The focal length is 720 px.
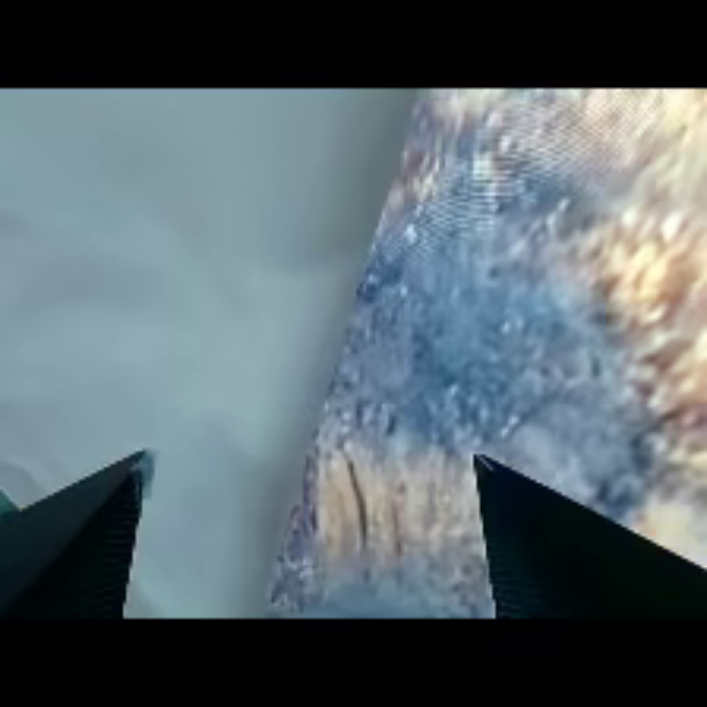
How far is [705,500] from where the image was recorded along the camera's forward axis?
0.17 metres
